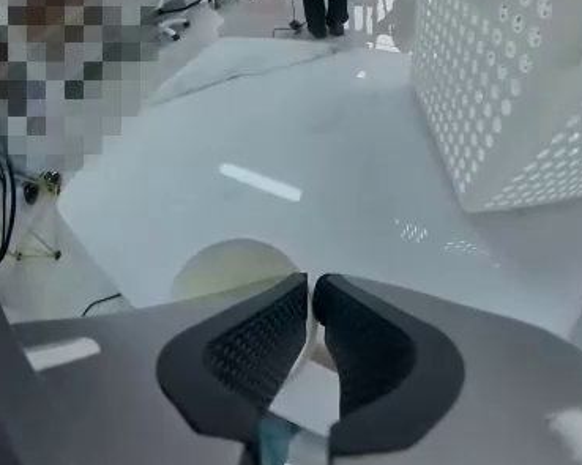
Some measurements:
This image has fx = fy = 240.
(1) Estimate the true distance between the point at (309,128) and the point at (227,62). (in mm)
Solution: It's about 249 mm.
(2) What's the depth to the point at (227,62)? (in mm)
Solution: Depth: 353 mm.
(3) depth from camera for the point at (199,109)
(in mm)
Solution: The point at (199,109) sits about 310 mm away.
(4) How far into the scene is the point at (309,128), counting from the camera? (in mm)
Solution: Depth: 256 mm.
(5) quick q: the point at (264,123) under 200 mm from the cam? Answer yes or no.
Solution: no
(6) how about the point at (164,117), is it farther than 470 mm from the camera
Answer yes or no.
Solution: no
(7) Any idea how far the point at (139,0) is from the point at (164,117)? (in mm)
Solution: Estimated: 1942 mm.
